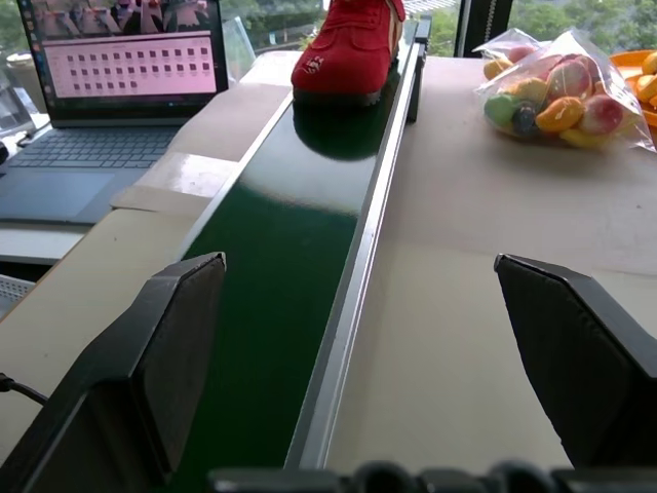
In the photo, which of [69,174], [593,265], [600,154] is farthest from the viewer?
[69,174]

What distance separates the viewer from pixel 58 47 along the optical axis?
2.202 ft

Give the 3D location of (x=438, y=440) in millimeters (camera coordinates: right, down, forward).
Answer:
(45, 79, 166)

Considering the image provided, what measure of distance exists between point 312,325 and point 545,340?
93mm

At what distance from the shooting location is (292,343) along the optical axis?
0.154 metres

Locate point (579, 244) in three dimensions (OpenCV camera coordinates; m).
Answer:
(0.164, -0.002, 0.264)

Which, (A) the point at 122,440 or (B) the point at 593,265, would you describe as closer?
(A) the point at 122,440

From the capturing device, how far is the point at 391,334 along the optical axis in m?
0.210

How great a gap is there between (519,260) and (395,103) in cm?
24.4

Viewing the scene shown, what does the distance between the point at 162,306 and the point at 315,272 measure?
110 millimetres

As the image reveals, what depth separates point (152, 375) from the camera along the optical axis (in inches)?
2.44

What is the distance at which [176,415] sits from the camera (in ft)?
0.228

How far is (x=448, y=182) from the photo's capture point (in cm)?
32.9

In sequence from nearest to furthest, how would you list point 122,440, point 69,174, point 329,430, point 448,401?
point 122,440 < point 329,430 < point 448,401 < point 69,174

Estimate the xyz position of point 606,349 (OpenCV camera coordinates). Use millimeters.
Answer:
(45, 16, 65)

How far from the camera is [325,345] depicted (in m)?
0.150

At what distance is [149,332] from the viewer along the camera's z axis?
2.52 inches

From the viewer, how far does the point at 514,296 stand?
95mm

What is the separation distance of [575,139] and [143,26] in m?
0.645

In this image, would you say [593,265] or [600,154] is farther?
[600,154]

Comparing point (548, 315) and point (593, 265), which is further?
point (593, 265)

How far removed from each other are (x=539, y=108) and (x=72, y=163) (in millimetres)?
613

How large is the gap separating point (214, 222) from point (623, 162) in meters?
0.327
